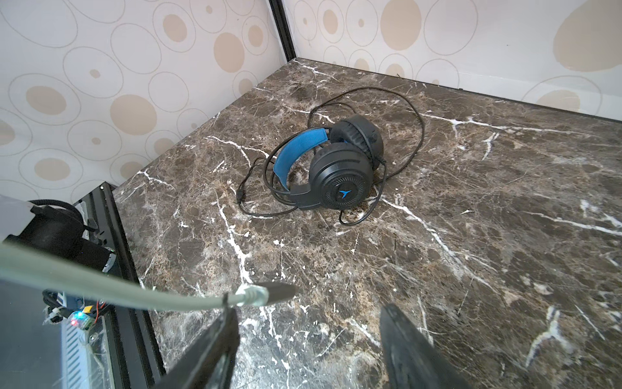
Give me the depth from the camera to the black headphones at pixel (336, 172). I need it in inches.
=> I'd say 12.0 inches.
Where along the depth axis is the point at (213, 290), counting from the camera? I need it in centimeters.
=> I'd say 34.8 centimeters.
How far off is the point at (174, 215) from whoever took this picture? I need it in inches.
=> That's 18.7 inches.
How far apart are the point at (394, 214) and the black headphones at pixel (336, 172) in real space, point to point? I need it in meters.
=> ~0.120 meters
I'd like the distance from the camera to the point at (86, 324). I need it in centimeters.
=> Maybe 34.8 centimeters.
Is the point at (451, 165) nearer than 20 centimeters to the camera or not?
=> No.
